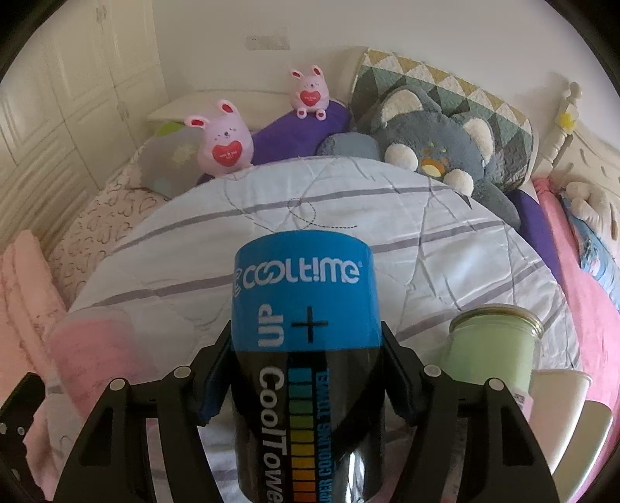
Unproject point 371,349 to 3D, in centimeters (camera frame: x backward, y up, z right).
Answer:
(-7.8, -2.9, 2.3)

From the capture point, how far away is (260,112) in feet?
2.764

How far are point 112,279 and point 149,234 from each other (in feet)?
0.169

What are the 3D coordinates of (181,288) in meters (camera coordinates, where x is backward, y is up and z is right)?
(-0.151, -0.016, -0.087)

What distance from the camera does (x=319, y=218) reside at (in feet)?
0.613

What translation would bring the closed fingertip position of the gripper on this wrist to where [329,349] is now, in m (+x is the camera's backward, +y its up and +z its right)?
(0.059, 0.011, 0.006)

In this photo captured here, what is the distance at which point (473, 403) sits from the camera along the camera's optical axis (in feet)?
0.186

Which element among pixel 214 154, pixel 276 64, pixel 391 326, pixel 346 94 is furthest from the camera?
pixel 276 64

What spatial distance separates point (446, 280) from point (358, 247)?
0.379 ft

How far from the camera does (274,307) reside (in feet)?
0.244

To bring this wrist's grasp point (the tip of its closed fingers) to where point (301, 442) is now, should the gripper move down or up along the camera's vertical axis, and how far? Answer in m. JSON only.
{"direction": "down", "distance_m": 0.018}

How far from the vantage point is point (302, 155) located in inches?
21.21

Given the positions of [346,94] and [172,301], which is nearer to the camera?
[172,301]

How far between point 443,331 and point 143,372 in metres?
0.201

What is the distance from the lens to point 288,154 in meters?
0.506

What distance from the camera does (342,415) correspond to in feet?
0.210

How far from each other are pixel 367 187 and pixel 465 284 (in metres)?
0.123

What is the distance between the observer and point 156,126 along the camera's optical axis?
3.220 feet

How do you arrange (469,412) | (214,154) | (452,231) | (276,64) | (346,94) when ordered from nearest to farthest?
(469,412) < (452,231) < (214,154) < (346,94) < (276,64)

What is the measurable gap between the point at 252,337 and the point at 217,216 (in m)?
0.140

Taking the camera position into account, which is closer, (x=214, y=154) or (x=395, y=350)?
(x=395, y=350)

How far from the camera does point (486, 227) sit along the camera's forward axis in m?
0.196

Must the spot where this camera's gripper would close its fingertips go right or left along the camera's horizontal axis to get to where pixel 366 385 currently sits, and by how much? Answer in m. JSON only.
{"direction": "right", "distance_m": 0.019}

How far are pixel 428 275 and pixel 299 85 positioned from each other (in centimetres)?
63.8

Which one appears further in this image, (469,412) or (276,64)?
(276,64)

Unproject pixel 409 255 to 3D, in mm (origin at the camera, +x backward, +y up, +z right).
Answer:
(-173, 8, 79)

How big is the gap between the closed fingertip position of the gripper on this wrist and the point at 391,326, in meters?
0.055
